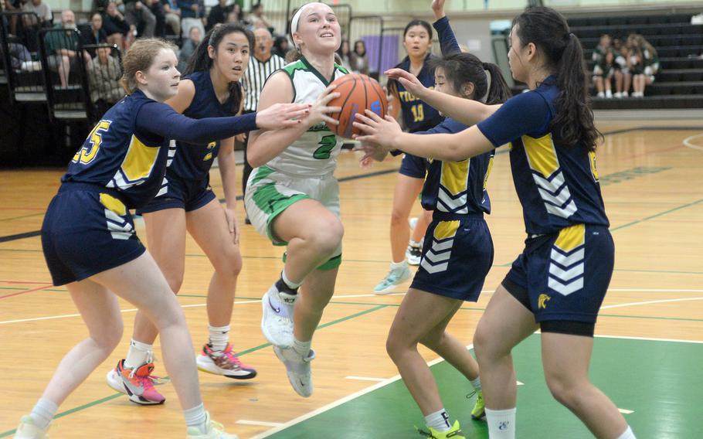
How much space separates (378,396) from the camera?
14.8 feet

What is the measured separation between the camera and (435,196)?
160 inches

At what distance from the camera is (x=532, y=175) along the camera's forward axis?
10.7 ft

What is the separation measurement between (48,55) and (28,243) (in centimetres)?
611

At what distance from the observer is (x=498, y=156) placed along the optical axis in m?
16.6

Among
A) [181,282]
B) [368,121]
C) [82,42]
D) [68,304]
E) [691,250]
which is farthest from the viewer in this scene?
[82,42]

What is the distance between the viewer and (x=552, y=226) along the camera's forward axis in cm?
325

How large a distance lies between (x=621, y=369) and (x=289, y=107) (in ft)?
7.55

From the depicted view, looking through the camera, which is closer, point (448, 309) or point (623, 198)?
point (448, 309)

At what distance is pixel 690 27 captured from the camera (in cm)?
2388

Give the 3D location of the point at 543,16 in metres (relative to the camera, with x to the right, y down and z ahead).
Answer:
(0.66, -0.69, 3.29)

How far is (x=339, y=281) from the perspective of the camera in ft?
24.0

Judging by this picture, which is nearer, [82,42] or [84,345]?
[84,345]

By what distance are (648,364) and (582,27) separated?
70.0 ft

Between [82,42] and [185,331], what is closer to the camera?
[185,331]

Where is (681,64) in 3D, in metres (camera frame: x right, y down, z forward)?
(8.03, -3.77, 23.45)

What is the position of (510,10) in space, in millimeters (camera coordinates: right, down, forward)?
(4109, -5409, 24953)

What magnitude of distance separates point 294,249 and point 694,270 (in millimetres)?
4290

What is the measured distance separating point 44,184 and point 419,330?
35.9 ft

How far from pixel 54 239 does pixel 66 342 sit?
7.10ft

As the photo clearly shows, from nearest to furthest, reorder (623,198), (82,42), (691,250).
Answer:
1. (691,250)
2. (623,198)
3. (82,42)

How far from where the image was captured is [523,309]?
3344 millimetres

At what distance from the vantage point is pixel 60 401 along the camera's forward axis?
3.76 m
